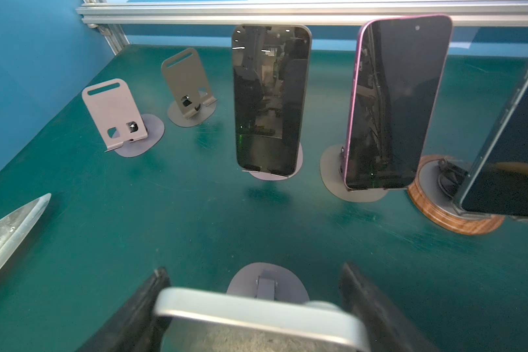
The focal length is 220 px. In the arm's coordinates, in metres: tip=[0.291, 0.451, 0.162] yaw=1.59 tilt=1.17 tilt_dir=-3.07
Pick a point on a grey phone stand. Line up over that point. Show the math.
Grey phone stand: pixel (266, 286)
Going straight down, the gripper lands at: (267, 314)
Gap right in the picture ≈ 0.001 m
Gap up in the picture ≈ 0.018 m
Picture right, in the arm's axes = (cos(yaw), sin(yaw)) = (cos(1.59), sin(1.59)) = (-0.019, 1.000)
Picture up, in the arm's axes = (-sin(yaw), cos(yaw)) = (-1.000, -0.019)
Move = gap right * picture right + gap up * picture up = 0.001 * (-0.019, 1.000) + 0.018 * (-1.000, -0.019) = (-0.018, 0.001) m
Goal = tip + move = (0.291, 0.451) + (-0.018, 0.001) = (0.273, 0.452) m
Length of the move = sqrt((-0.018)^2 + 0.001^2) = 0.018 m
Lined up already (within 0.02 m)? 0.018 < 0.02, so yes
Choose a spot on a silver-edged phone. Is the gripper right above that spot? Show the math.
Silver-edged phone: pixel (261, 313)
Going straight down, the gripper lands at: (267, 314)
Gap right in the picture ≈ 0.007 m (measured in the arm's xy plane; from this camera angle, the point appears left of the landing spot)
Gap up in the picture ≈ -0.014 m
Picture right, in the arm's axes = (cos(yaw), sin(yaw)) = (cos(1.59), sin(1.59)) = (-0.019, 1.000)
Picture up, in the arm's axes = (-sin(yaw), cos(yaw)) = (-1.000, -0.019)
Move = gap right * picture right + gap up * picture up = 0.007 * (-0.019, 1.000) + (-0.014) * (-1.000, -0.019) = (0.014, 0.007) m
Goal = tip + move = (0.291, 0.451) + (0.014, 0.007) = (0.305, 0.458) m
Length of the move = sqrt(0.014^2 + 0.007^2) = 0.016 m
Lined up (within 0.02 m)? 0.016 < 0.02, so yes
